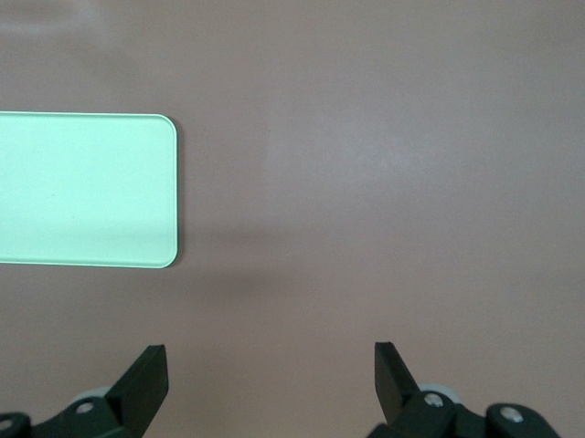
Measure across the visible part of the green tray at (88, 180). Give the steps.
Real size ≈ 26.6 cm
Edges: (87, 265), (89, 114)
Size in pixels = √((89 − 87)² + (265 − 114)²) = 151 px
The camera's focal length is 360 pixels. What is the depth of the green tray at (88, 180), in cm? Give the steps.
Depth = focal length × real size ÷ size in pixels = 360 × 26.6 ÷ 151 = 63.4 cm
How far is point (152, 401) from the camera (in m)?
0.13
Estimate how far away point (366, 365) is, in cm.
63.3
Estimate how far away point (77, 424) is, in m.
0.10
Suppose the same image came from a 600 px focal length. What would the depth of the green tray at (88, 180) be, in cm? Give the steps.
Depth = focal length × real size ÷ size in pixels = 600 × 26.6 ÷ 151 = 105.7 cm
